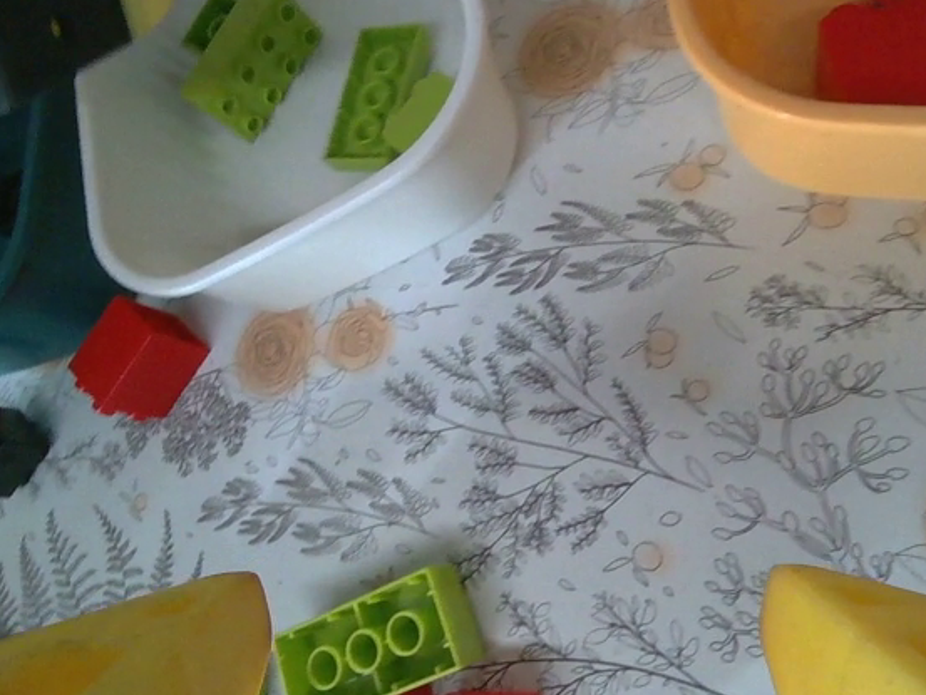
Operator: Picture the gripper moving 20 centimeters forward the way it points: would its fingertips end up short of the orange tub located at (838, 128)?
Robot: no
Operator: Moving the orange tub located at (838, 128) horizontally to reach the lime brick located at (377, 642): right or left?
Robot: left
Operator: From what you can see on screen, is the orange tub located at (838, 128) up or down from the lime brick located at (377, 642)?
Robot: up
